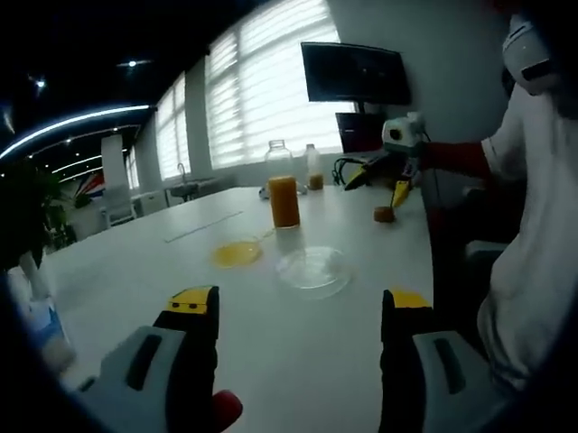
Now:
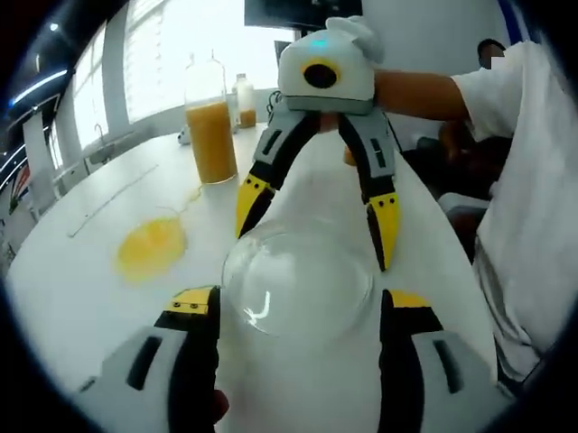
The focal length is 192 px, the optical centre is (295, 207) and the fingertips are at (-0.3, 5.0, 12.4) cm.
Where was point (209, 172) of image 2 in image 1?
[280, 220]
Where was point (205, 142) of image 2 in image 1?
[280, 202]
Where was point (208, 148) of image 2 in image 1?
[281, 206]
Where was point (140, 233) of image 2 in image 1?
[229, 247]
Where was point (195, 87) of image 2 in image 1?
[274, 165]
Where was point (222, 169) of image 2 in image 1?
[290, 219]
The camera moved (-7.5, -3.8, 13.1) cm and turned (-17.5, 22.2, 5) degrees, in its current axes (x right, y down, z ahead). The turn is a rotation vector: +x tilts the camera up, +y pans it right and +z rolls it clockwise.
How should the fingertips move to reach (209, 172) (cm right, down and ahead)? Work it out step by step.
In image 1: (280, 220)
Lens distortion: too large to triangulate
Estimated depth ≈ 26.4 cm
Right of the camera ≈ -12.9 cm
Down from the camera ≈ -5.2 cm
From the fingertips = (right, down, depth) - fingertips = (-12.9, -5.2, 26.4) - (-0.3, 5.0, 12.4) = (-12.6, -10.2, 14.0) cm
If I closed now, would that point be between the fingertips? no
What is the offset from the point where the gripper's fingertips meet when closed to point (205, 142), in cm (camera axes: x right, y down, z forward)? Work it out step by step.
In image 1: (280, 202)
Lens distortion: too large to triangulate
Estimated depth ≈ 23.8 cm
Right of the camera ≈ -12.7 cm
Down from the camera ≈ -9.1 cm
From the fingertips = (right, down, depth) - fingertips = (-12.7, -9.1, 23.8) - (-0.3, 5.0, 12.4) = (-12.4, -14.1, 11.4) cm
If I closed now, would that point be between the fingertips? no
